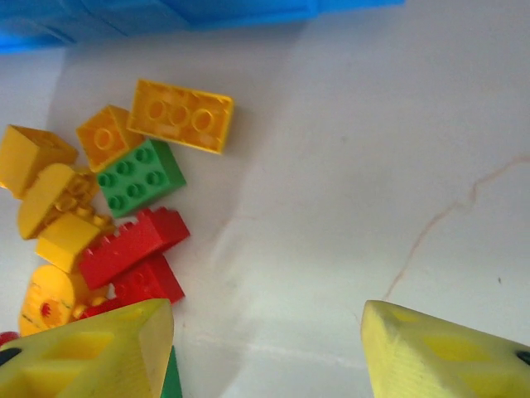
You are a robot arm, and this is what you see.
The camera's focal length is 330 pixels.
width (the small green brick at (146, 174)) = 3.3 centimetres
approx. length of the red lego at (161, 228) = 6.8 centimetres
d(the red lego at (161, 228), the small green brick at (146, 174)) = 3.4 centimetres
